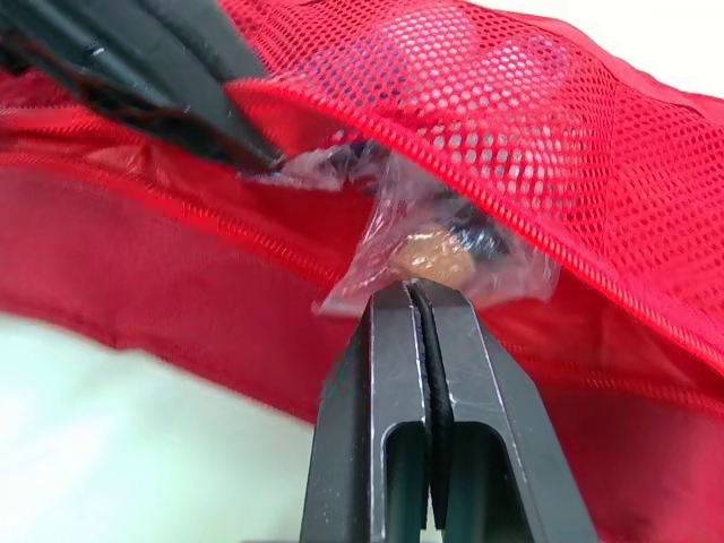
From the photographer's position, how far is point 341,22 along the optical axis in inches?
4.27

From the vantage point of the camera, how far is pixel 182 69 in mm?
83

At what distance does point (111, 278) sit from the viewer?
11.6 centimetres

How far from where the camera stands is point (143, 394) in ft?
0.369

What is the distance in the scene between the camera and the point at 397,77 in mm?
94

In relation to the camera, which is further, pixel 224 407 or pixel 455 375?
pixel 224 407

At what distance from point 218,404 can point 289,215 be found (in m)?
0.052

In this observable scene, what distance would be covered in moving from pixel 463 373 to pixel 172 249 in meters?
0.087

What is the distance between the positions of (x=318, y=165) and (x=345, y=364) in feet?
0.210

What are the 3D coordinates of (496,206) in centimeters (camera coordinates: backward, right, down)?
(-8.5, 2.5, -1.3)

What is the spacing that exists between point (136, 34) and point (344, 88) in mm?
40

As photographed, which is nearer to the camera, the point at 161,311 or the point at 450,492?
the point at 450,492

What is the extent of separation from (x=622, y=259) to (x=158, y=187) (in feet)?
0.381

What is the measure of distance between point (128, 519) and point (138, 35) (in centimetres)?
10.3

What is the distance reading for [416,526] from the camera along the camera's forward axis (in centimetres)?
6.1

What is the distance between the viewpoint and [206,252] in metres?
0.116

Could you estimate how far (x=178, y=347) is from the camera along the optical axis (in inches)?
4.48

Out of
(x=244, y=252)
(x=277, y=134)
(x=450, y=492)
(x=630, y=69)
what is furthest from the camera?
(x=630, y=69)

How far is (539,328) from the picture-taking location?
10.6 cm

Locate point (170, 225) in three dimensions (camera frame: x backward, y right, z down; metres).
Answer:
(-0.116, -0.052, -0.012)

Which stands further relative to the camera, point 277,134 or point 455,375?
point 277,134

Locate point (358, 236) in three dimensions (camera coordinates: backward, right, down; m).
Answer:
(-0.111, -0.002, -0.009)

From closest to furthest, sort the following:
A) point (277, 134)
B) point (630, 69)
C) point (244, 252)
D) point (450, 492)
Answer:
point (450, 492)
point (277, 134)
point (244, 252)
point (630, 69)
